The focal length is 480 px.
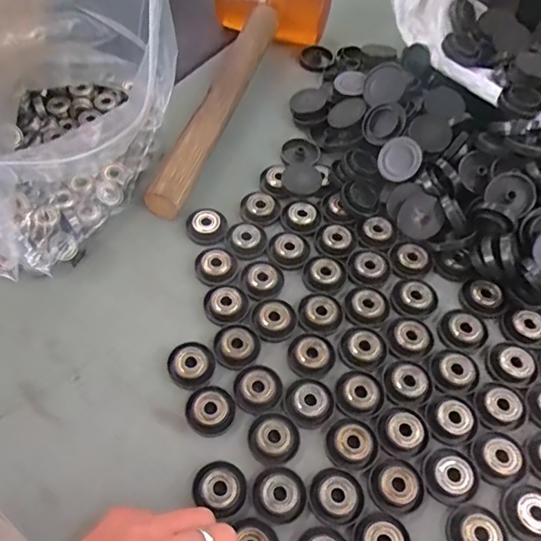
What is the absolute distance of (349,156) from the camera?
0.408m

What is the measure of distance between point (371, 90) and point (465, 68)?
81 mm

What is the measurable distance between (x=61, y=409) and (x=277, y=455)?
0.471 ft

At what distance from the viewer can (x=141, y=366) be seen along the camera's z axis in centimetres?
31.3

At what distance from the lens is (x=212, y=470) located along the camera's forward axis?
27.3cm

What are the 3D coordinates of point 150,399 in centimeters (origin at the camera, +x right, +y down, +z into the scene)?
(-8.0, 8.5, 30.1)

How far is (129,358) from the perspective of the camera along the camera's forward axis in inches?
12.41

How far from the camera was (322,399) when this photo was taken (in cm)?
30.7

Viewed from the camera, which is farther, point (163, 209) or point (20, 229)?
point (163, 209)

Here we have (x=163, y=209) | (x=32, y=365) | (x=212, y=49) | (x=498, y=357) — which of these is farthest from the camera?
(x=212, y=49)

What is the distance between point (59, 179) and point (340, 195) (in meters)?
0.222

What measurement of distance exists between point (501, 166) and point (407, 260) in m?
0.100

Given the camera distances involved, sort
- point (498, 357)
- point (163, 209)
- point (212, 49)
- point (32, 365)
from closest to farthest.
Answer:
point (32, 365)
point (498, 357)
point (163, 209)
point (212, 49)

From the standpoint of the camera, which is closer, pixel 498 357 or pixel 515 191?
pixel 498 357

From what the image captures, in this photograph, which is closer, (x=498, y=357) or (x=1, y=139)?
(x=498, y=357)

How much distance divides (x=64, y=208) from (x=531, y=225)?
1.124ft

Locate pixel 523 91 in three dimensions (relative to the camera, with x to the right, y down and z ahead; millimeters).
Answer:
(187, -132, 402)

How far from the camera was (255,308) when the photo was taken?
344 millimetres

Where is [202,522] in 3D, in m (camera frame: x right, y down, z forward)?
(-0.036, 0.133, 0.237)

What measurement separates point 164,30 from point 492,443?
0.353 m

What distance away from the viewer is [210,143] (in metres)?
0.409

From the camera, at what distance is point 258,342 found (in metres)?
0.325

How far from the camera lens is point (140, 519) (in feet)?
0.750
